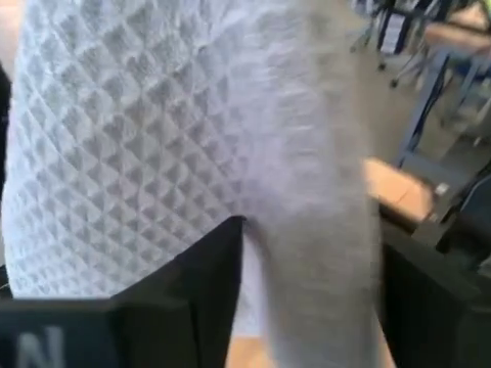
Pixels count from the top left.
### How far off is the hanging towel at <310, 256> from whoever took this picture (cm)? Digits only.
8.9

